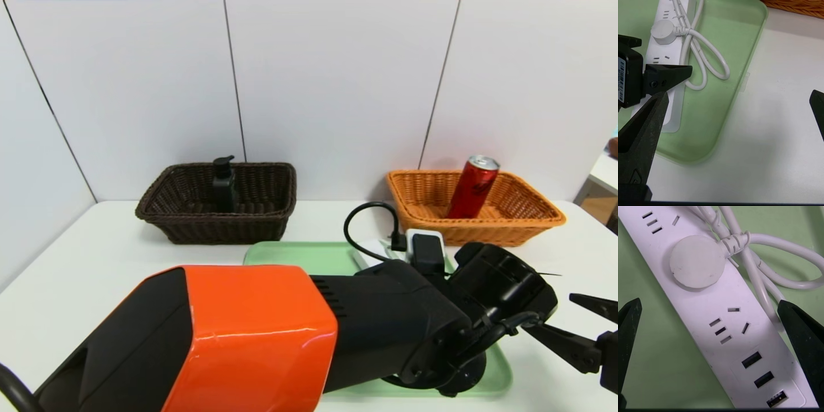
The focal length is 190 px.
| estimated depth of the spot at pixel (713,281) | 0.104 metres |
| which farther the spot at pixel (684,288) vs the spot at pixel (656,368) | the spot at pixel (656,368) |
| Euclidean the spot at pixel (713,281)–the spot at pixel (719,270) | 0.007 metres |
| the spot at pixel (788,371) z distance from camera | 0.121 metres |
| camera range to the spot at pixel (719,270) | 0.105 metres |
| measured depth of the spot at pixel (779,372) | 0.120 metres |
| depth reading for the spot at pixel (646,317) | 0.138 metres |
